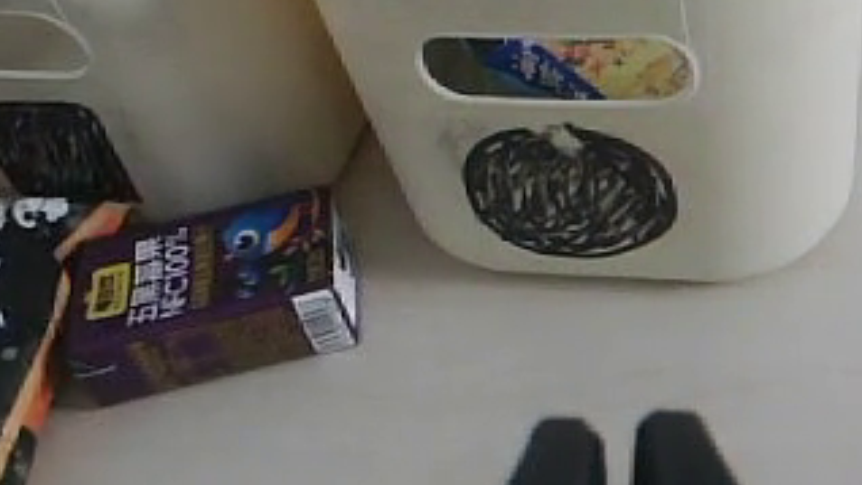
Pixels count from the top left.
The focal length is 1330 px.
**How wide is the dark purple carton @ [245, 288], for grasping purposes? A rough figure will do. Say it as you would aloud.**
Five centimetres.

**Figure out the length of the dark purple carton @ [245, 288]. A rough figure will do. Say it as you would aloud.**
Nine centimetres.

